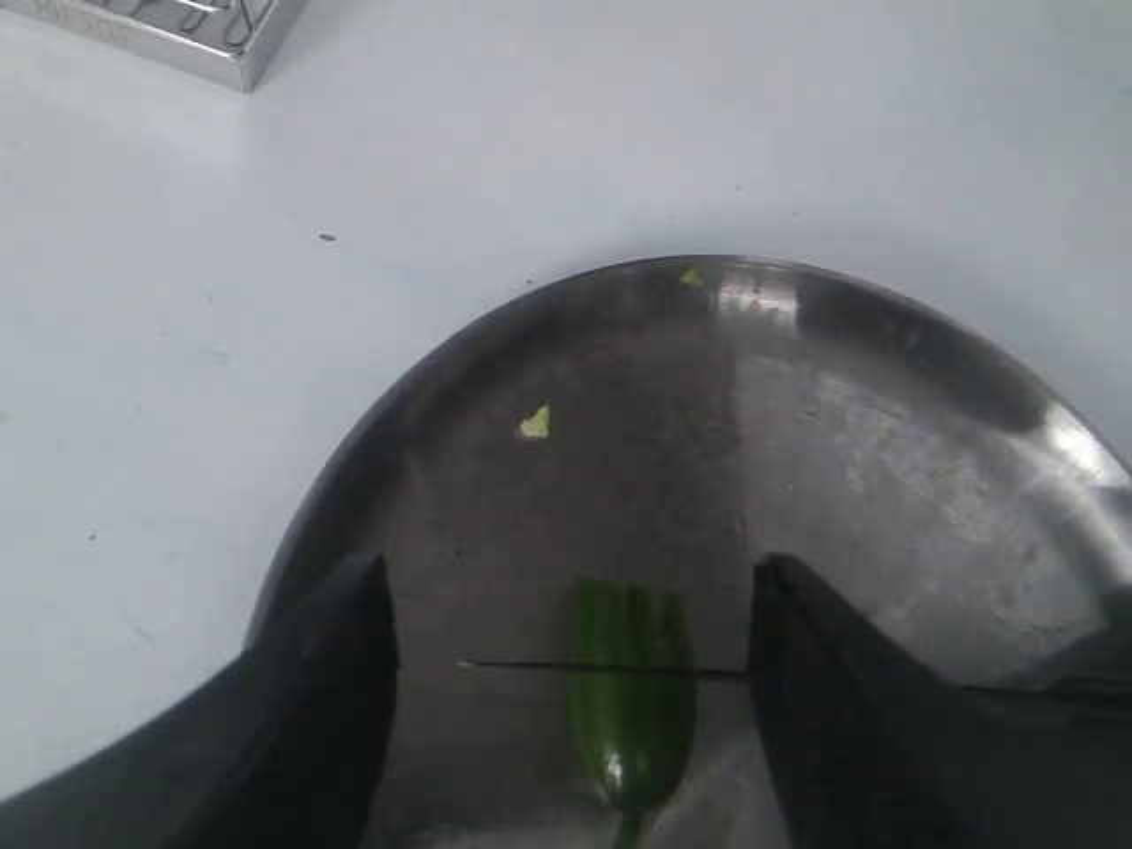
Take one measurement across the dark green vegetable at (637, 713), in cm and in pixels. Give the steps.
Real span: about 2.9 cm
Edges: (572, 713), (694, 713)
Span in the image = 694 - 572 = 122 px
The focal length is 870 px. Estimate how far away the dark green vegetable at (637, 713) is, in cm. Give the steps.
Depth = focal length * real span / span in the image = 870 * 2.9 / 122 = 20.7 cm
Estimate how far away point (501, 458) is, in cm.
24.3
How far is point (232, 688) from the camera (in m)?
0.08
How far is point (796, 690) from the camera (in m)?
0.10
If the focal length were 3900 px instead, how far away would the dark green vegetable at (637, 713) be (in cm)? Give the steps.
Depth = focal length * real span / span in the image = 3900 * 2.9 / 122 = 92.7 cm
